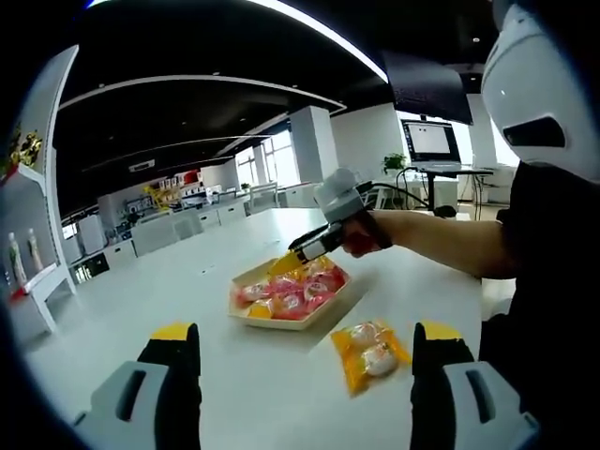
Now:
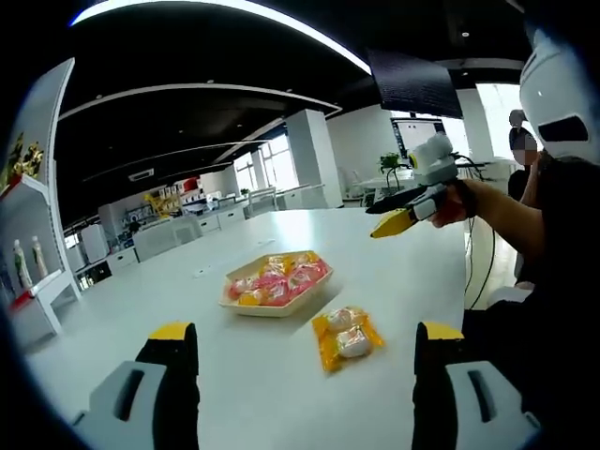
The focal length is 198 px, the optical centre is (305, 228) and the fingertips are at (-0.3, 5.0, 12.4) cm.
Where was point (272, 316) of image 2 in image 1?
[287, 329]
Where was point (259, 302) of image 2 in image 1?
[272, 313]
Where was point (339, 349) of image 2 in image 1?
[366, 368]
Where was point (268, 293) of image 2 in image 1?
[282, 304]
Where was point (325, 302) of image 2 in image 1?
[343, 313]
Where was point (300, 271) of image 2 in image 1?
[316, 280]
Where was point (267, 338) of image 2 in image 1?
[283, 354]
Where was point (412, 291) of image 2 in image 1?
[434, 302]
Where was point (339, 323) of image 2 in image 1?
[362, 338]
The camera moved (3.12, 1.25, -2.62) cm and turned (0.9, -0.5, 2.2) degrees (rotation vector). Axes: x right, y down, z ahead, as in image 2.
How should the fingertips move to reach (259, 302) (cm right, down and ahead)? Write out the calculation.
In image 1: (272, 313)
Lens distortion: too large to triangulate
Depth: about 28.0 cm
Right of the camera: about -7.1 cm
Down from the camera: about 11.3 cm
Offset = (right, down, depth) - fingertips = (-7.1, 11.3, 28.0) - (-0.3, 5.0, 12.4) = (-6.8, 6.3, 15.6) cm
Between the fingers? no
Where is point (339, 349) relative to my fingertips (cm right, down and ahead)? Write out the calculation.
In image 1: (366, 368)
Lens distortion: too large to triangulate
Depth: about 17.5 cm
Right of the camera: about 3.5 cm
Down from the camera: about 12.5 cm
Offset = (right, down, depth) - fingertips = (3.5, 12.5, 17.5) - (-0.3, 5.0, 12.4) = (3.8, 7.5, 5.1) cm
Between the fingers? no
